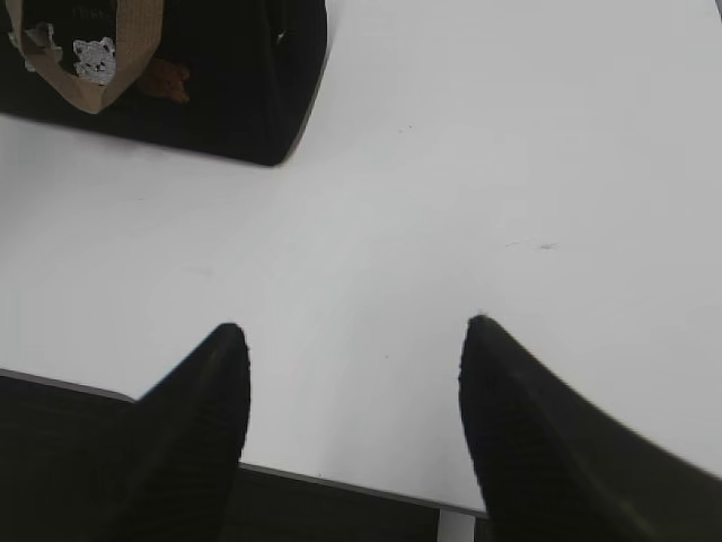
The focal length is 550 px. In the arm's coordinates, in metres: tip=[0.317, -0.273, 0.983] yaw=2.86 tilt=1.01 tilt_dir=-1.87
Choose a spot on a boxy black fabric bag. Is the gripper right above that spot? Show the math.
Boxy black fabric bag: pixel (241, 61)
Going straight down, the gripper lands at: (342, 511)
Offset right in the image ≈ -0.065 m
Offset up in the image ≈ 0.248 m
Image right, in the arm's axes = (cos(yaw), sin(yaw)) = (cos(2.86), sin(2.86)) = (-0.961, 0.278)
Image up, in the arm's axes = (-sin(yaw), cos(yaw)) = (-0.278, -0.961)
Move = offset right · image right + offset up · image up = -0.065 · (-0.961, 0.278) + 0.248 · (-0.278, -0.961) = (-0.006, -0.256) m
Target = tip + move = (0.317, -0.273) + (-0.006, -0.256) = (0.311, -0.529) m
Length of the move = √((-0.006)² + (-0.256)²) = 0.256 m
Lined up (within 0.02 m)? 0.256 ≥ 0.02, so no
